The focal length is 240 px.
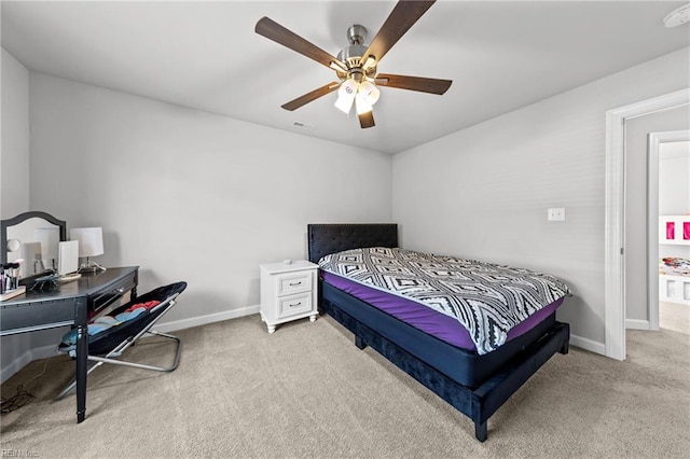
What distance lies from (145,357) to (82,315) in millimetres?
884

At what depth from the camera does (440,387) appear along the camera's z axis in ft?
4.75

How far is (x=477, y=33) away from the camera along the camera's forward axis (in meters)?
1.58

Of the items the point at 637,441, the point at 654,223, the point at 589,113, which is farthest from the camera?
the point at 654,223

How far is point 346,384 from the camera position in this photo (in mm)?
1749

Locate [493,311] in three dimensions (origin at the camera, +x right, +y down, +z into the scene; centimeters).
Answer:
(86, 48, 138)

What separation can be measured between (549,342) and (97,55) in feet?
13.1

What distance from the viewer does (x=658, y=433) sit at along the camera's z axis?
1331 millimetres

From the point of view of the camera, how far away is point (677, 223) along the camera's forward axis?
3557 millimetres

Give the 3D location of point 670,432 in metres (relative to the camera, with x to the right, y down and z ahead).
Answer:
(1.81, 1.13, 1.34)

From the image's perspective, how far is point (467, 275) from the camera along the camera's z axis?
83.0 inches

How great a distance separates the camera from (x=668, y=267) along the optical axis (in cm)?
345

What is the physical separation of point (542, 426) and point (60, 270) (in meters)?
3.34

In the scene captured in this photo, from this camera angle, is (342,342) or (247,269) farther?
(247,269)

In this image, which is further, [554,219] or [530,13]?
[554,219]

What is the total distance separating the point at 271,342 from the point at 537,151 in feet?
10.9

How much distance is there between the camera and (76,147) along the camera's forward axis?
2.16 metres

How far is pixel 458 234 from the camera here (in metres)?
3.23

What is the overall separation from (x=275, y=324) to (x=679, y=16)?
149 inches

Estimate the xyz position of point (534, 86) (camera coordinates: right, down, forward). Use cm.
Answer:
(173, -131, 220)

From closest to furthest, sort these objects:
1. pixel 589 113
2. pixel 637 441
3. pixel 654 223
1. pixel 637 441
2. pixel 589 113
3. pixel 654 223

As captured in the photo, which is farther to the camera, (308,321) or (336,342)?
(308,321)

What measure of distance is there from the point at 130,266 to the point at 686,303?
672cm
